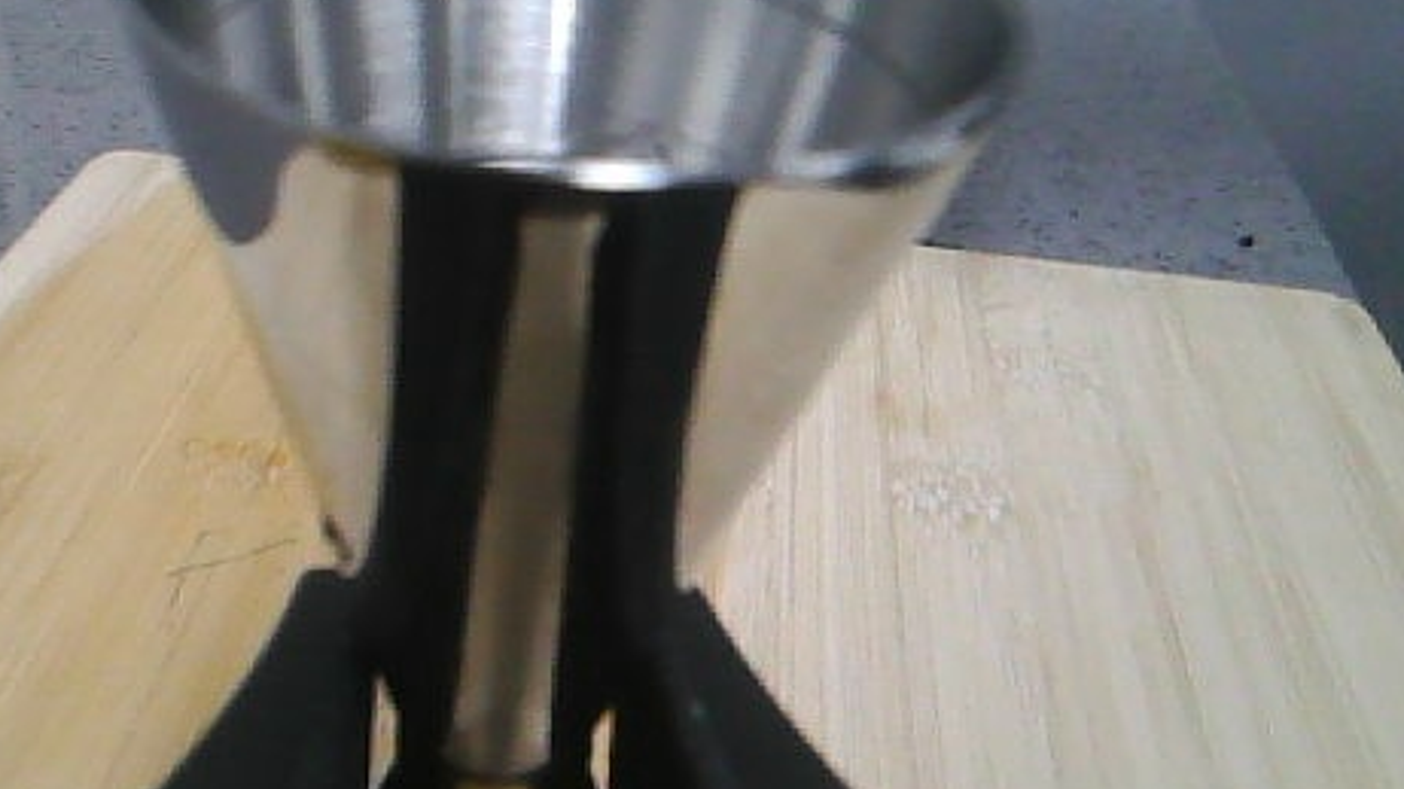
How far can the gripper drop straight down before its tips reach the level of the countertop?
9.7 cm
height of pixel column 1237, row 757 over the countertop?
2.1 cm
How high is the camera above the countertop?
18.6 cm
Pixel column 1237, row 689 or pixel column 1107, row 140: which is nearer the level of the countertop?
Pixel column 1107, row 140
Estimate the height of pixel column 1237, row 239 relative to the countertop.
0.0 cm
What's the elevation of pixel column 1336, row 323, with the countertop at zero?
2.1 cm
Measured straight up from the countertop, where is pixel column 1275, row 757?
2.1 cm
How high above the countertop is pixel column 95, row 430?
1.9 cm
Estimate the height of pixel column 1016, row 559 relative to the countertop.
2.0 cm
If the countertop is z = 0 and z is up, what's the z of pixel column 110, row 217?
1.8 cm
